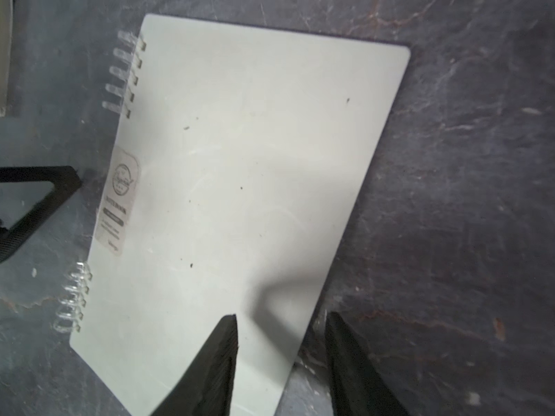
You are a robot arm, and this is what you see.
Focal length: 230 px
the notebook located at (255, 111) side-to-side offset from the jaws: Left by 1.4 centimeters
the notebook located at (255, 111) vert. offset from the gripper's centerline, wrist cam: Up by 7.4 centimeters
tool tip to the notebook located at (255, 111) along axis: 5.8 centimeters
